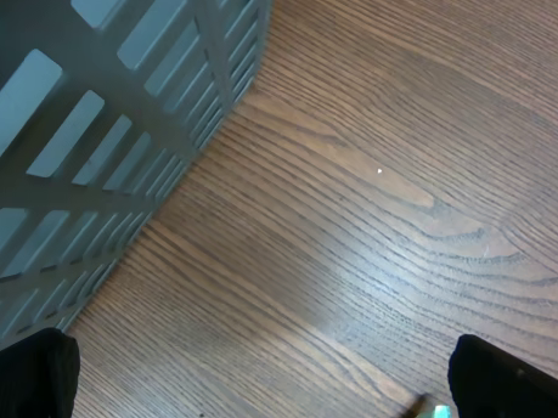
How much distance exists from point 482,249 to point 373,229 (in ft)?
0.251

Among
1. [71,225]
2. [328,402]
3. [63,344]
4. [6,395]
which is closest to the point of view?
[6,395]

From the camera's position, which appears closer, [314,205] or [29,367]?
[29,367]

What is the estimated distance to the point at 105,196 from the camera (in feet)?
0.581

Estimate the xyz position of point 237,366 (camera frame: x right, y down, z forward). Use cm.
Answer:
(-3.0, 11.2, 27.8)

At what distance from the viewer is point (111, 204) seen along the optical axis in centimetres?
19.1

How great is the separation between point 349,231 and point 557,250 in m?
0.145

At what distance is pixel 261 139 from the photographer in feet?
0.950

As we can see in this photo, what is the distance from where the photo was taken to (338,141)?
289 mm

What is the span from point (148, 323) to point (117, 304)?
0.090ft

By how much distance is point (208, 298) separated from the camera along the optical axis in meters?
0.282

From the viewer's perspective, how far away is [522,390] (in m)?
0.072

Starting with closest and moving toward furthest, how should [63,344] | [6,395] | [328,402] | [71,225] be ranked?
1. [6,395]
2. [63,344]
3. [71,225]
4. [328,402]

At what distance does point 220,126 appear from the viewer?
0.291 m

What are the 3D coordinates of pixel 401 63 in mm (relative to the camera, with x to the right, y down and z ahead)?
(89, -106, 293)

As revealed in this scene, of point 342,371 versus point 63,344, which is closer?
point 63,344

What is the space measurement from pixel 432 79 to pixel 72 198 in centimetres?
25.5

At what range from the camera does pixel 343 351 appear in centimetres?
27.8

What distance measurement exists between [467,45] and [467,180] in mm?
99

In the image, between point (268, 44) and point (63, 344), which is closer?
point (63, 344)

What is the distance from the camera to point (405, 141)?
289 millimetres

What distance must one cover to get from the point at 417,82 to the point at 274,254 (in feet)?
0.534

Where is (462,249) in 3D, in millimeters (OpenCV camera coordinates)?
(129, 29, 283)
